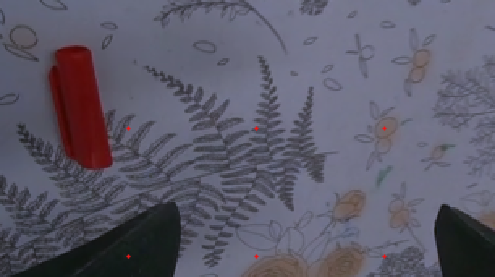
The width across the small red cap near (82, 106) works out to 15 millimetres.
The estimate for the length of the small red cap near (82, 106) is 42 millimetres.
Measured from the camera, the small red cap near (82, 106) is 163 millimetres away.
